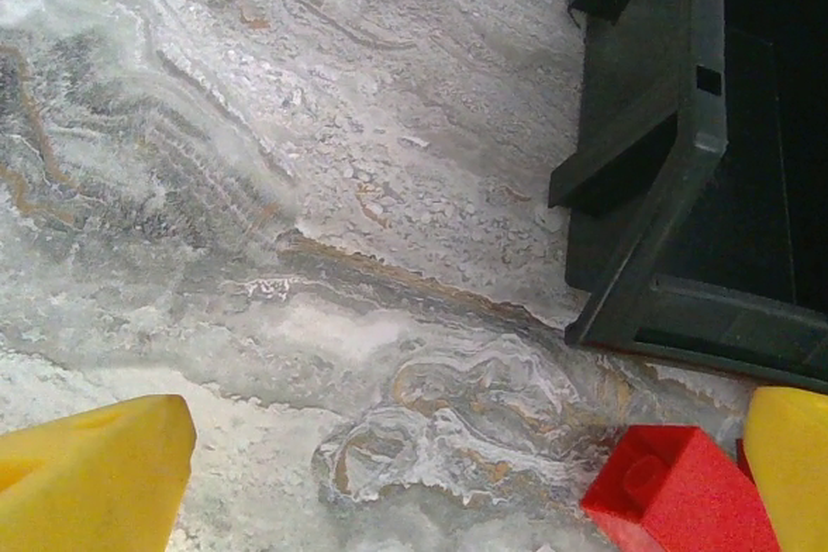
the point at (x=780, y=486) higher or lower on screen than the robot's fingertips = lower
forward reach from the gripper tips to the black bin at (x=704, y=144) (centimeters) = 5.0
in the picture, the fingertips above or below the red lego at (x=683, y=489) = above
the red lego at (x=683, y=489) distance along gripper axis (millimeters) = 31
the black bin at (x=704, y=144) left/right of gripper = right
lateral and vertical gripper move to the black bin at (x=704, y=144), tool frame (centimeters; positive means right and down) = [5.3, -3.3]
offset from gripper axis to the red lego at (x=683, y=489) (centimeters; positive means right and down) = [5.8, 5.6]
